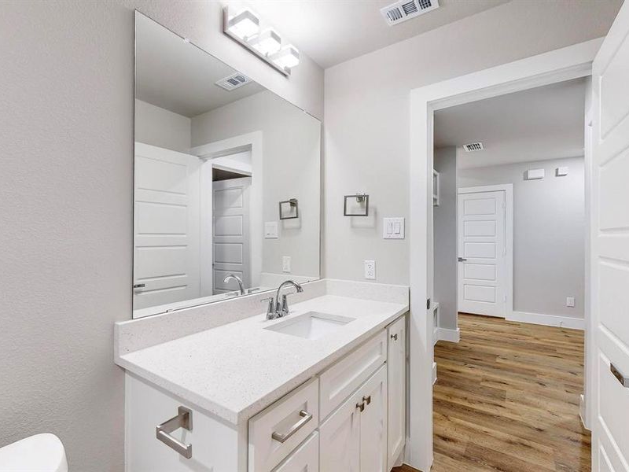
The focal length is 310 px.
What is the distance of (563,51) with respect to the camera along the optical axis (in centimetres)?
137

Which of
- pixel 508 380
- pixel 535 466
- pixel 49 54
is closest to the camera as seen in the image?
pixel 49 54

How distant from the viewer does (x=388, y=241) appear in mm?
1853

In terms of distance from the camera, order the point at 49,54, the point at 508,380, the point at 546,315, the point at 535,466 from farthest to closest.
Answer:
the point at 546,315, the point at 508,380, the point at 535,466, the point at 49,54

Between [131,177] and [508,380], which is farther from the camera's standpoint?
[508,380]

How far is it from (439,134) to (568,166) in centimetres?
241

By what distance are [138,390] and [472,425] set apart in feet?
6.89

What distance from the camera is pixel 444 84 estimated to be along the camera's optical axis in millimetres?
1666

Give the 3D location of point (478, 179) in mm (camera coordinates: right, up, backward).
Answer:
(2724, 934, -5037)

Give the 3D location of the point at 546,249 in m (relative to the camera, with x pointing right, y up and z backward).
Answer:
(3.42, -0.20, -4.43)

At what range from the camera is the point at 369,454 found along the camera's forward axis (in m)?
1.35

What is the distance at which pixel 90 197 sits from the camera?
1025 mm

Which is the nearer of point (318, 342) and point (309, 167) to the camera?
point (318, 342)

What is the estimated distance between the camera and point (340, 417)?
1.12 meters

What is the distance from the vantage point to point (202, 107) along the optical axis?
4.65ft

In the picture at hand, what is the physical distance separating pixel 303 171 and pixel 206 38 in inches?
34.3

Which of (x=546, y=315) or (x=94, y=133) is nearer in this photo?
(x=94, y=133)

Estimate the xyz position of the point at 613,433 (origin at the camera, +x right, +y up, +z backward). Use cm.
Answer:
(105, -69, -105)

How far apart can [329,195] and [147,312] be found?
130 centimetres

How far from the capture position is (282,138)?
1866 mm

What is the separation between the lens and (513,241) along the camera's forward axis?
467cm

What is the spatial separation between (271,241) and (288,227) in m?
0.15

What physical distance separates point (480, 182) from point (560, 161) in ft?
3.49
